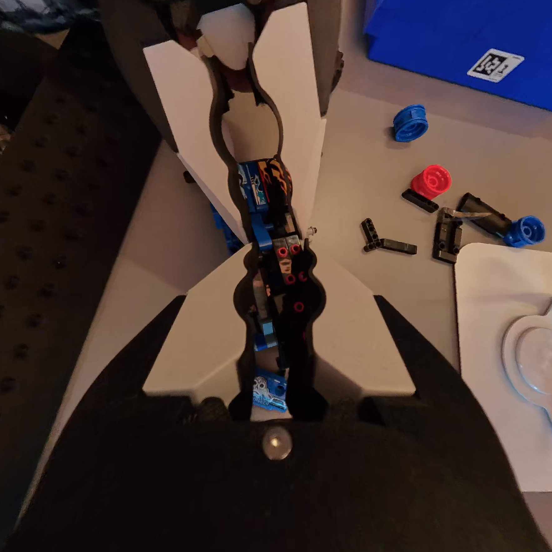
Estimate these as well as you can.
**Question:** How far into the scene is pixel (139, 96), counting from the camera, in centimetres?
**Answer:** 11.2 cm

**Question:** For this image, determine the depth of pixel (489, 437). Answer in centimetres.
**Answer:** 5.5 cm

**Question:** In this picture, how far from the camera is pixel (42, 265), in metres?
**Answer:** 0.186 m

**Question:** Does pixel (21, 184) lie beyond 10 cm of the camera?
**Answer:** Yes

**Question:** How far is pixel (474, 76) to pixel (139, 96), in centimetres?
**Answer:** 37.0 cm

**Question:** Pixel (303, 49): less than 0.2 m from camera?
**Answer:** Yes

